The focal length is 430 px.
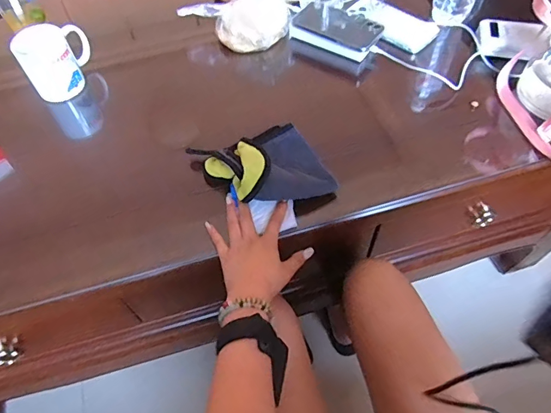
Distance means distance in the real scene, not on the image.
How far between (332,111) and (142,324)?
2.156ft

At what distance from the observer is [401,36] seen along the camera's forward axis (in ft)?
2.589

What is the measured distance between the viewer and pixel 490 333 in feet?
3.831

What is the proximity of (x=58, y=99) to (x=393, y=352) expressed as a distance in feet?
2.111

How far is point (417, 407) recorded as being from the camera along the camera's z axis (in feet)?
1.712

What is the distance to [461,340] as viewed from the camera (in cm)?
120.8

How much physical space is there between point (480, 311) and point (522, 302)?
0.107 meters

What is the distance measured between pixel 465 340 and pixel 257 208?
2.916 feet

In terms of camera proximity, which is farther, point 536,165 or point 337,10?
point 337,10

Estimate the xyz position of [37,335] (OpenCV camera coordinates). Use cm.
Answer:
(-38.1, 20.6, 68.0)

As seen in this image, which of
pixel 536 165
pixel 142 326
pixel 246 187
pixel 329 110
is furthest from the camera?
pixel 329 110

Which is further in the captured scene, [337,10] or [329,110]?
[329,110]

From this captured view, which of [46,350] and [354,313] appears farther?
[46,350]

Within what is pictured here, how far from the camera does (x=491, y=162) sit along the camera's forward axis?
780 mm

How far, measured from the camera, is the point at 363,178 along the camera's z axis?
1050mm

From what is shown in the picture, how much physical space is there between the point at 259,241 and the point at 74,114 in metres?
0.457

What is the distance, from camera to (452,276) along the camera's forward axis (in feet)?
3.891

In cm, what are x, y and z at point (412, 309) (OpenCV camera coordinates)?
(17.6, 13.3, 57.7)

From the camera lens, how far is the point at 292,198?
581 millimetres

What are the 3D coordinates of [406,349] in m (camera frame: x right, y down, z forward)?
(0.159, 0.175, 0.550)

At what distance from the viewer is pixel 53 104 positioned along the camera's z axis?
719mm

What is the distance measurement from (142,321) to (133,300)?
0.041 metres

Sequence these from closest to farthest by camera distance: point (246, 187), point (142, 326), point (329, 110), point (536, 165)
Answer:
1. point (246, 187)
2. point (536, 165)
3. point (142, 326)
4. point (329, 110)
